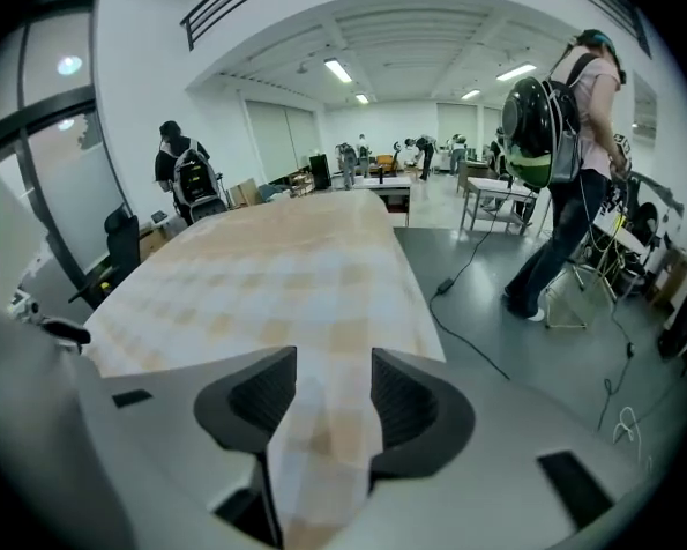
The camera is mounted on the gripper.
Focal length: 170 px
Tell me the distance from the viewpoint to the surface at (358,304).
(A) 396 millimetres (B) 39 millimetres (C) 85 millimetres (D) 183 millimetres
D
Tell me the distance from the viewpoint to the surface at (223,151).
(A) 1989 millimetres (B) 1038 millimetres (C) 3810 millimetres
A
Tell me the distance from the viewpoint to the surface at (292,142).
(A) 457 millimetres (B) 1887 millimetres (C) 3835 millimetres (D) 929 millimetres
C
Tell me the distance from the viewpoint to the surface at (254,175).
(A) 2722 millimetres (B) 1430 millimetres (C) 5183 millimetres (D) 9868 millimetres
A
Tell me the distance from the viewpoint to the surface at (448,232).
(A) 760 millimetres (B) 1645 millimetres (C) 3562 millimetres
B
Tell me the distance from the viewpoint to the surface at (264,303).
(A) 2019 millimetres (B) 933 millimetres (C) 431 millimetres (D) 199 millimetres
D
